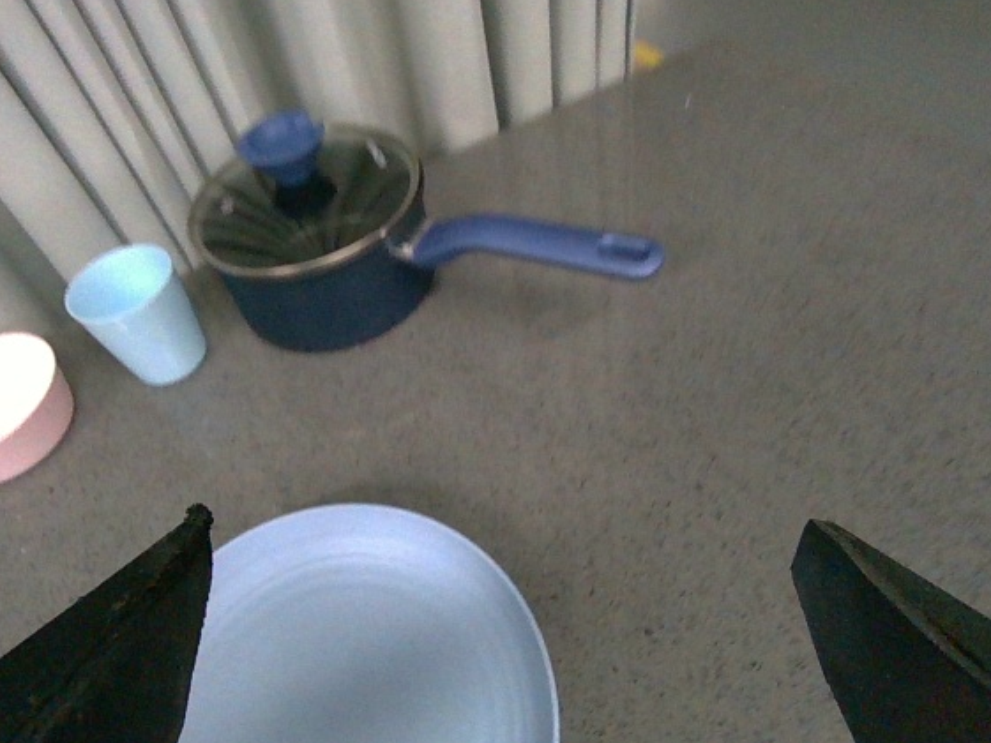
> Do the jaws appear to the right of the lidded saucepan at (317, 260)? Reply YES or NO.
YES
> Tell me: right or left, which direction moves the gripper away from the light blue plate at (359, 659)?
right
> In the frame, which way do you look from the light blue plate at (359, 659) to find the lidded saucepan at (317, 260): down or up?
up
